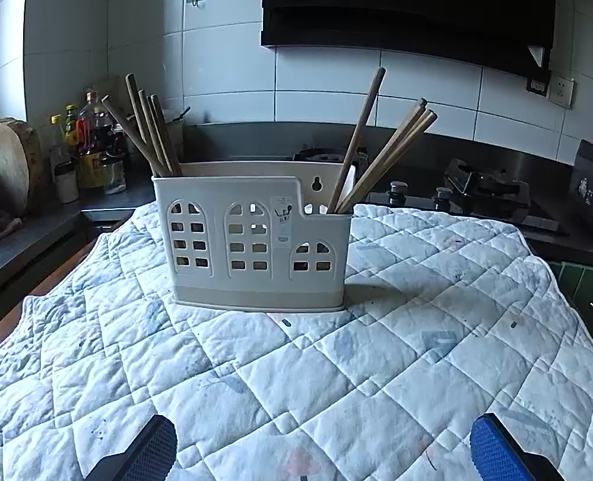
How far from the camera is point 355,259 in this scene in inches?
19.05

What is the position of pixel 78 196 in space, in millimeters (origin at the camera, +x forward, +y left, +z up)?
(913, 619, 157)

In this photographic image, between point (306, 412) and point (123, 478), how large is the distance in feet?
0.679

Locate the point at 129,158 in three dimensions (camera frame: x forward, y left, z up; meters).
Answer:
(1.036, 0.514, 0.273)

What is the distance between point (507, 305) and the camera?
0.386 meters

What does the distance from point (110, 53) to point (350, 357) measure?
1.407m

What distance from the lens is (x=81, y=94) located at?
41.00 inches

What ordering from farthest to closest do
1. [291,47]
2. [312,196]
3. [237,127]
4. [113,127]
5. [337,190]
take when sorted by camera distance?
[237,127]
[291,47]
[113,127]
[312,196]
[337,190]

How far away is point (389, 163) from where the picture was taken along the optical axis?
0.986 feet

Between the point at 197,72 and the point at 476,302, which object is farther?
the point at 197,72

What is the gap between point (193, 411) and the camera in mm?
252

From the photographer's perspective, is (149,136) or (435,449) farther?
(149,136)

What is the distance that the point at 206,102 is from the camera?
3.887 feet

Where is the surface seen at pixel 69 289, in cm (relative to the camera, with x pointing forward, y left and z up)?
(42.8, 31.0, -5.0)

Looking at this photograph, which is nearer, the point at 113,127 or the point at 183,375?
the point at 183,375

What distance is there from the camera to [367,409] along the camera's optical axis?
0.255 m

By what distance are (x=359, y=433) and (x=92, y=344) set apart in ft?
0.905

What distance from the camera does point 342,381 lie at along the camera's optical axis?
0.930ft

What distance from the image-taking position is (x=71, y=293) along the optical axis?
0.420 metres

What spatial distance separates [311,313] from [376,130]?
89.8 centimetres

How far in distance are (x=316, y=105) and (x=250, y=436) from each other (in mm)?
1082

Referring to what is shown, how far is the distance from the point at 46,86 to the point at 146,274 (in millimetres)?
911

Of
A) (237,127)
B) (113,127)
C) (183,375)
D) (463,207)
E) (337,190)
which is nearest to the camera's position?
(183,375)
